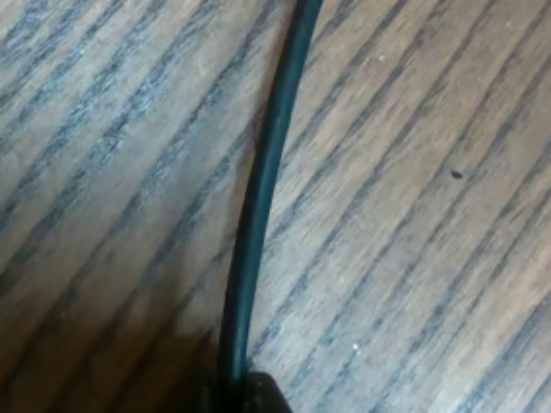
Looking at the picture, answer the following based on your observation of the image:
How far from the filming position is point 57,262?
0.096 m

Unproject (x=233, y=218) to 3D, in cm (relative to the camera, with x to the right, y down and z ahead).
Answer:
(-0.7, 0.2, 10.3)

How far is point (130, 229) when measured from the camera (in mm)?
99

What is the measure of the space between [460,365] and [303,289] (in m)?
0.031

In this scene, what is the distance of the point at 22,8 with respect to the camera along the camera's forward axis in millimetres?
96

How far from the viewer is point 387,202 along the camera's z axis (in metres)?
0.110

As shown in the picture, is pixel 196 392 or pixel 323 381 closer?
pixel 196 392

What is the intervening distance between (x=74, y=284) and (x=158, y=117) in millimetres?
29

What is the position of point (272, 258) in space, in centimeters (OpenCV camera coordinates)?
(-0.1, 0.9, 10.4)

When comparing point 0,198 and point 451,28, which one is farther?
point 451,28

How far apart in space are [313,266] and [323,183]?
0.046ft

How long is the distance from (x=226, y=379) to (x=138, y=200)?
0.101 feet

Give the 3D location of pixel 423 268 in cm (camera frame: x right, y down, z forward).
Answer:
(2.5, 1.1, 11.2)

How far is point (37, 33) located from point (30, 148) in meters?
0.018

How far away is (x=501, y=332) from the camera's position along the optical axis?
115mm

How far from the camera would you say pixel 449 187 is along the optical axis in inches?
4.48

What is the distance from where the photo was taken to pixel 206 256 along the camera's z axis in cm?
10.2

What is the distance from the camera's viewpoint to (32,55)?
0.096 m

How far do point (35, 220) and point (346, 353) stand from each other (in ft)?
0.179

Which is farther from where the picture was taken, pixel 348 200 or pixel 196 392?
pixel 348 200

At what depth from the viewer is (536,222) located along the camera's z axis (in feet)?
0.387
